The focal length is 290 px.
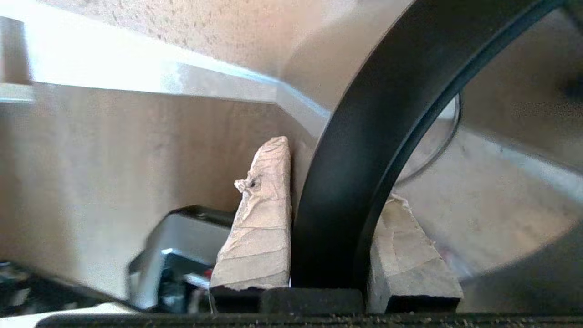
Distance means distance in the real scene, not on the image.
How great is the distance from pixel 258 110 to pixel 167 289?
0.516 meters

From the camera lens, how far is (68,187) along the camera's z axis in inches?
44.16

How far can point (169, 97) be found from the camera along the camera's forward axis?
3.036 feet

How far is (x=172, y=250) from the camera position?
678mm

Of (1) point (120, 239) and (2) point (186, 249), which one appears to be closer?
(2) point (186, 249)

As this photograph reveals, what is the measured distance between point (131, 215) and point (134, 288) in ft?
1.235

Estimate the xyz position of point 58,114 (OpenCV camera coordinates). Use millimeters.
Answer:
(-875, -191, 1084)

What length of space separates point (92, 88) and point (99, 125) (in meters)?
0.134

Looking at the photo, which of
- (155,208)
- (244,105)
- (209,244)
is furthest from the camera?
(155,208)

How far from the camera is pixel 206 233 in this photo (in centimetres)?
62.9

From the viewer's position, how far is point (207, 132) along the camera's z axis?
0.896 metres

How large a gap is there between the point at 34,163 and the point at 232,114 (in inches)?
36.83

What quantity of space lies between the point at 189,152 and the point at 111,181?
344 millimetres

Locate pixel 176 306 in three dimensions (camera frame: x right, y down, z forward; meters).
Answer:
(-0.283, 0.341, 0.708)

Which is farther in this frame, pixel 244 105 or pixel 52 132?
pixel 52 132

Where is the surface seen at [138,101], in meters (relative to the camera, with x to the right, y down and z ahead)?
(-0.509, -0.213, 0.965)

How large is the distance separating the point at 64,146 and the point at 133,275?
67.3 cm

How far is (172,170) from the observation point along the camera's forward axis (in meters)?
0.960

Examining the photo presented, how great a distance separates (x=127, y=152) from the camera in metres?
0.996

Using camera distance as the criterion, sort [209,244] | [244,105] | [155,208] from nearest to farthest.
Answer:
[209,244] < [244,105] < [155,208]

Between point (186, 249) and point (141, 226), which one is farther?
point (141, 226)

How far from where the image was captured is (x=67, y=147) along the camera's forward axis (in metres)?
1.091

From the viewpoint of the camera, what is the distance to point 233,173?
0.881 m
